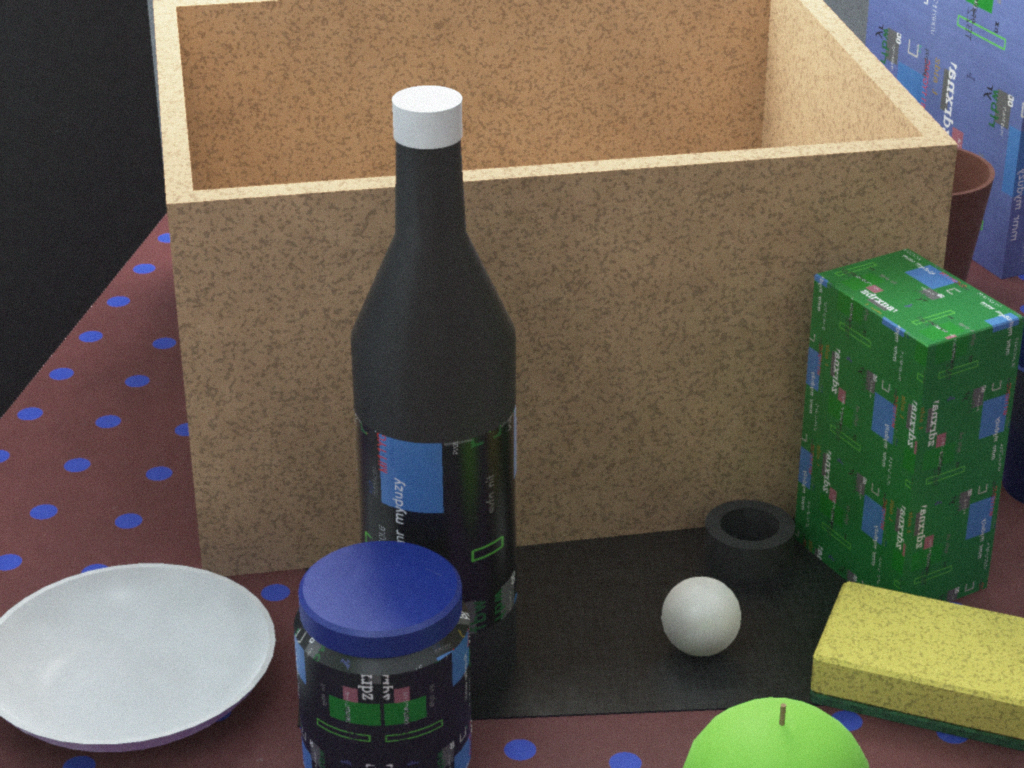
**Quick one: depth of the bowl seen at column 131, row 656? Report lengths in millimetres.**
The bowl seen at column 131, row 656 sits about 1011 mm away.

**Quick one: depth of the box seen at column 905, row 426? Report lengths in millimetres.**
The box seen at column 905, row 426 sits about 988 mm away.

**Quick one: depth of point column 521, row 154? Report lengths in millimetres.**
Point column 521, row 154 sits about 1300 mm away.

**Quick one: depth of the jar seen at column 383, row 660? Report lengths in millimetres.**
The jar seen at column 383, row 660 sits about 873 mm away.

